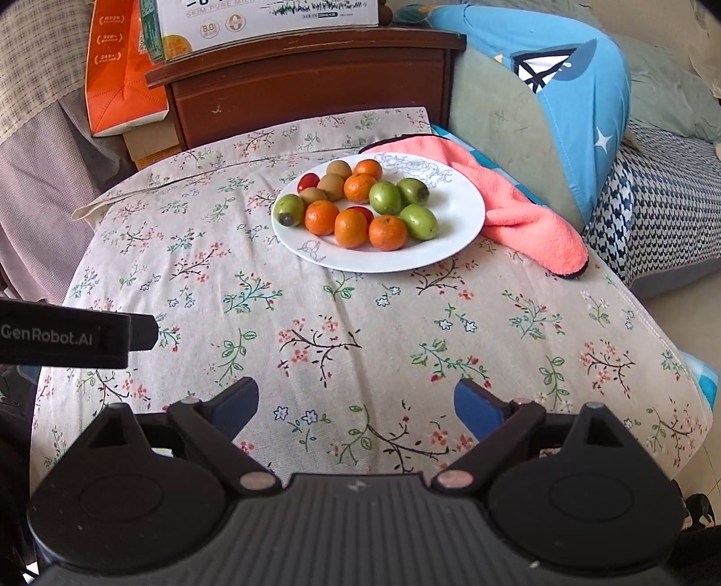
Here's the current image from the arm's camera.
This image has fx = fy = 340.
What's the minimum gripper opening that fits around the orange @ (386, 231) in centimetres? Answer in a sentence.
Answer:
The orange @ (386, 231) measures 3.1 cm across.
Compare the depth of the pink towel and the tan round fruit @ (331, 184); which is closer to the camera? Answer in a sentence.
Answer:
Between the pink towel and the tan round fruit @ (331, 184), the one more in the foreground is the pink towel.
